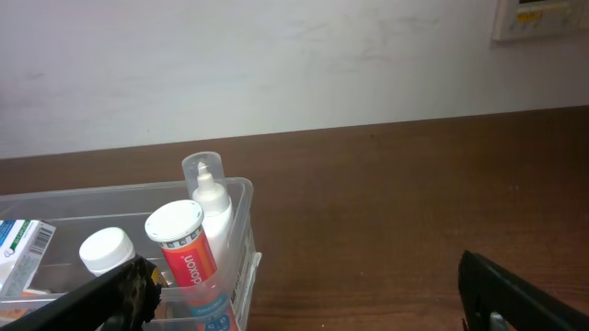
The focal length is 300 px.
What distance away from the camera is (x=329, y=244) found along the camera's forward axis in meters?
0.34

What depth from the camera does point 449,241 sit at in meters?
0.32

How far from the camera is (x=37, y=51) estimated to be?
564 millimetres

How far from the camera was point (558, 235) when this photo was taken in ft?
1.02

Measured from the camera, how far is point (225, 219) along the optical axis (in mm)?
244

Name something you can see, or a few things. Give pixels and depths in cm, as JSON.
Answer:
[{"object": "white fixture", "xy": [543, 18], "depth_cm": 49.5}, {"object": "orange tube", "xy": [184, 248], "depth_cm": 18.3}]

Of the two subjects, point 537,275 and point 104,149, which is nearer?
point 537,275

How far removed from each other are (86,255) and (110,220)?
5.35 inches

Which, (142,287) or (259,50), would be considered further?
(259,50)

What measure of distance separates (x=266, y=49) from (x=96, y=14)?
0.31m

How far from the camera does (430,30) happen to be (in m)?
0.51

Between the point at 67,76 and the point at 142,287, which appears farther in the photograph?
the point at 67,76

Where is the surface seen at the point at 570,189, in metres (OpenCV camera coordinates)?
(0.348, 0.032, 0.370)

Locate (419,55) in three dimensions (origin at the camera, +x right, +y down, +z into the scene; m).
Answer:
(0.230, -0.197, 0.536)

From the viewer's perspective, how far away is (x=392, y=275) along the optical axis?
0.962ft

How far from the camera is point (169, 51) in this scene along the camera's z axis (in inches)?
21.80

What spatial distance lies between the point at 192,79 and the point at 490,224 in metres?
0.54

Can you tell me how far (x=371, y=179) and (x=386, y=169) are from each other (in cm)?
3.8
